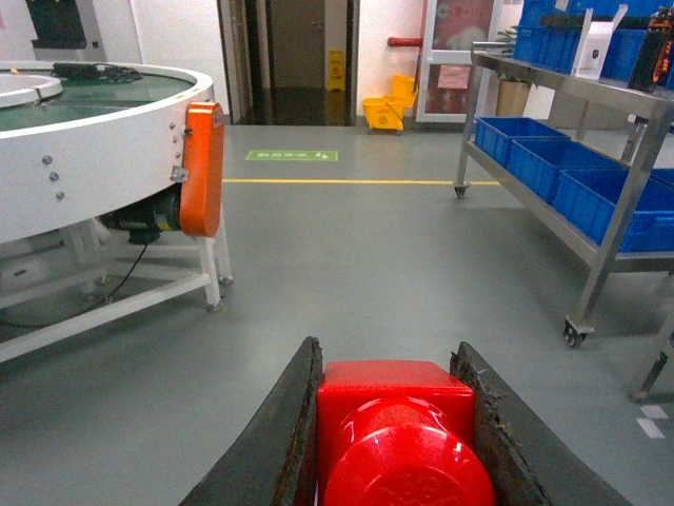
Determine whether the shelf near <547, 206> is located at a distance greater than 1m from the camera. Return JSON. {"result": true}
Determine whether the red block near <397, 421> is located at a distance greater than 0.12m from the camera. Return JSON. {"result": false}
Determine whether the surface at <602, 283> is located at a distance greater than 2.4m from the camera. Return JSON. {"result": false}
Determine whether the surface at <562, 334> is located at a distance greater than 3m from the camera. Return JSON. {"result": false}
